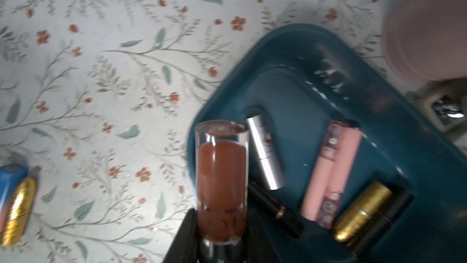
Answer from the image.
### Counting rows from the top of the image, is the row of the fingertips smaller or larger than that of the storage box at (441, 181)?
Larger.

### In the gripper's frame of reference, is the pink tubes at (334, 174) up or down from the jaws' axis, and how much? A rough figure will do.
Down 2 inches.

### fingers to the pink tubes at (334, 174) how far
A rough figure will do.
6 inches.

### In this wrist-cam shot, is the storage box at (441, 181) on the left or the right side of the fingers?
Right.

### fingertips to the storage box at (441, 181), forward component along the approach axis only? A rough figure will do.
3 inches.

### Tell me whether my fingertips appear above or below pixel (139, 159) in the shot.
Below.

